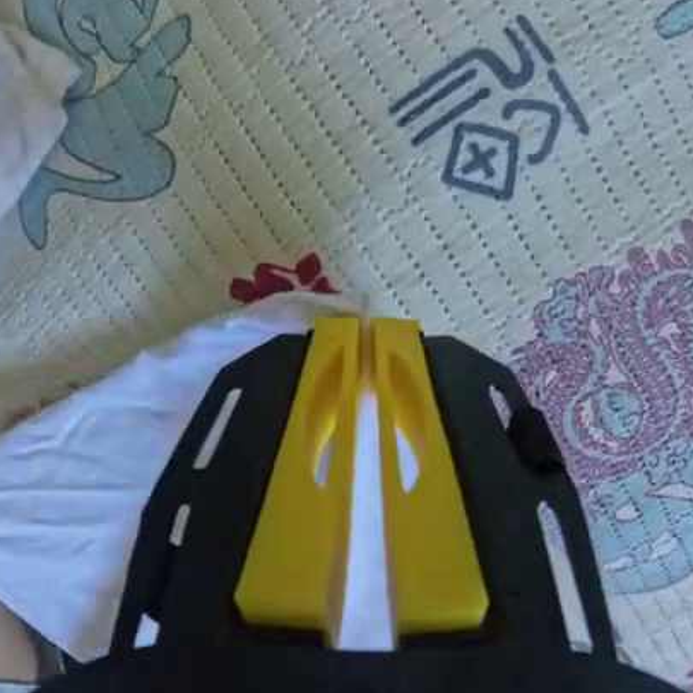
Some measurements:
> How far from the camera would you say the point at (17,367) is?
21.9cm
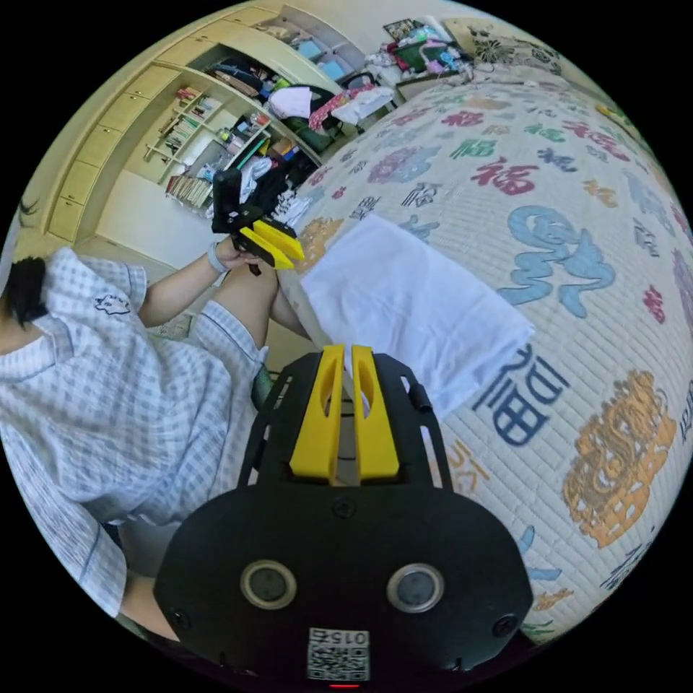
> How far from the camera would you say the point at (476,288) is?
22.8cm
